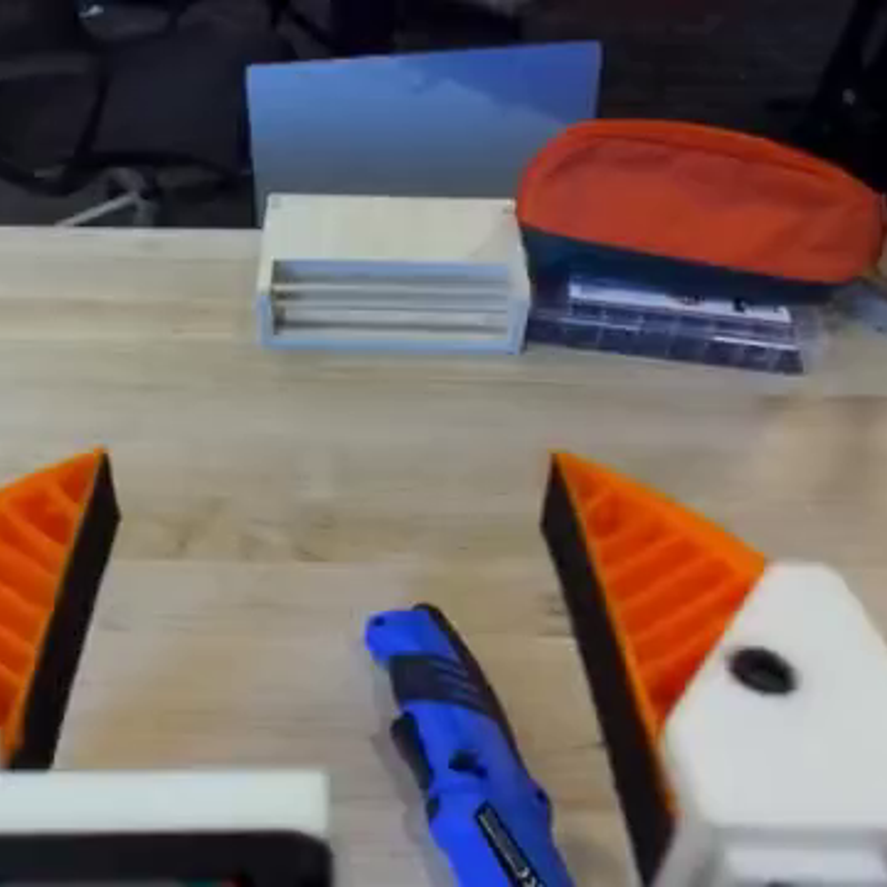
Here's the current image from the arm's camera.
> Which is farther away in this picture, the blue screwdriver or the orange pouch?
Options: the orange pouch | the blue screwdriver
the orange pouch
> Does a 50 millimeters opening suffice to grasp the orange pouch across its width?
Options: Yes | No
No
> Report the depth value at the white box.
Options: 1071 millimeters | 1854 millimeters | 619 millimeters | 358 millimeters
619 millimeters
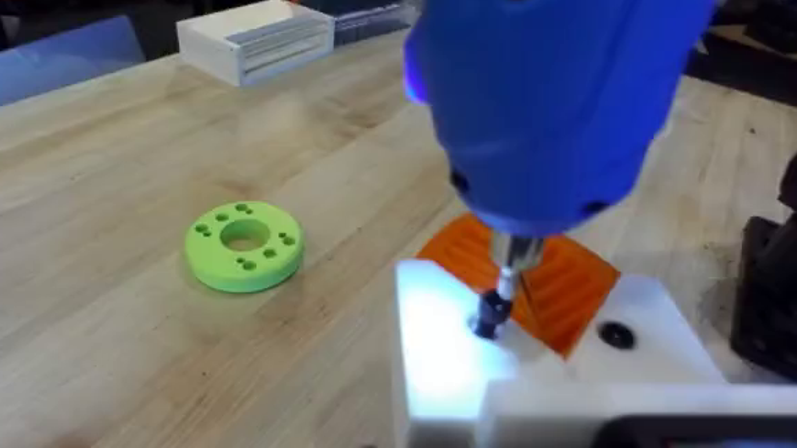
> Which is farther away in this picture, the bright green holed disc or the white box?
Options: the white box | the bright green holed disc
the white box
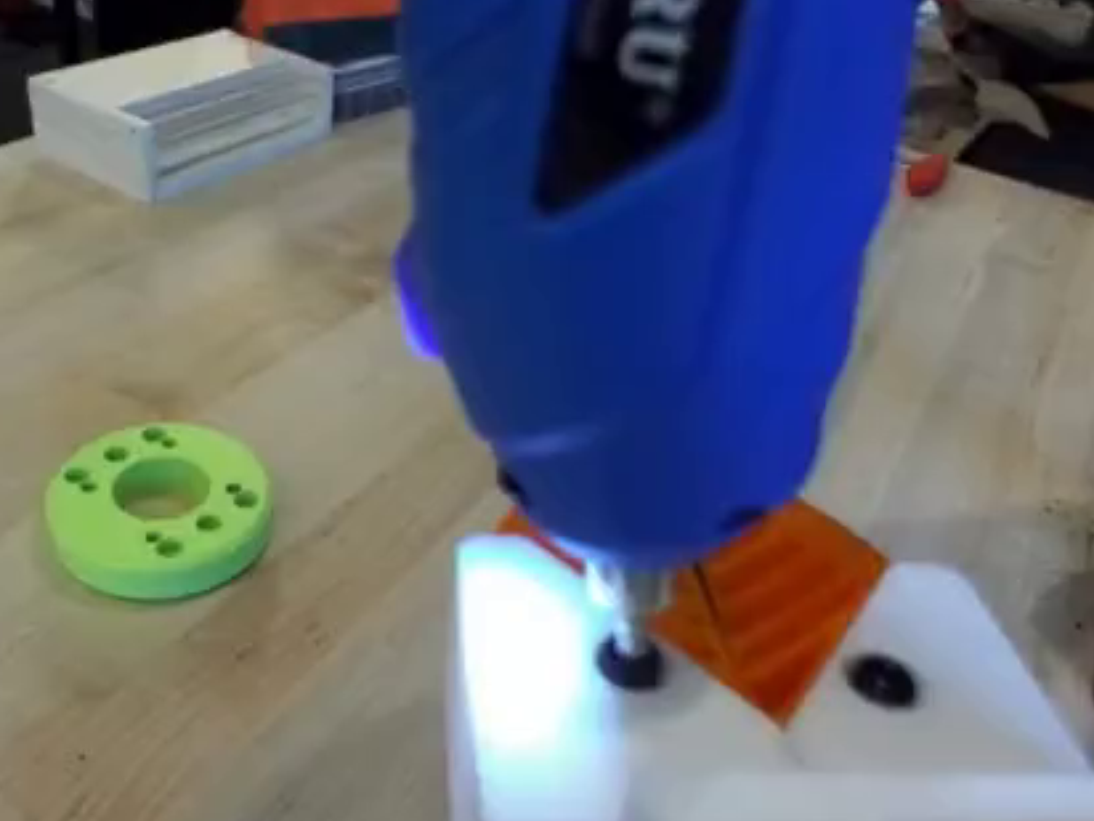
> Which is farther away in this picture, the white box or the bright green holed disc?
Options: the bright green holed disc | the white box
the white box
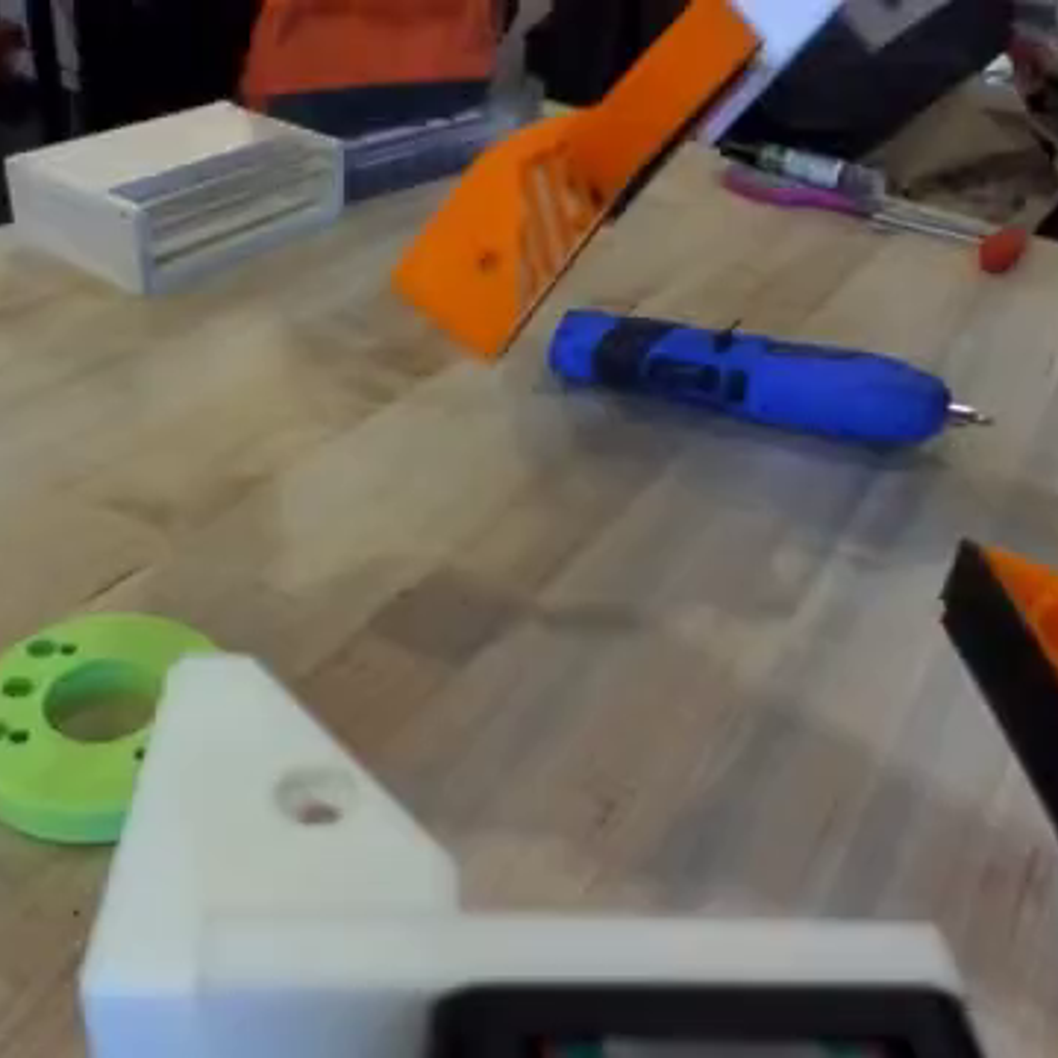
> Which is farther away in this picture, the blue screwdriver or the bare white empty holder?
Options: the bare white empty holder | the blue screwdriver
the bare white empty holder
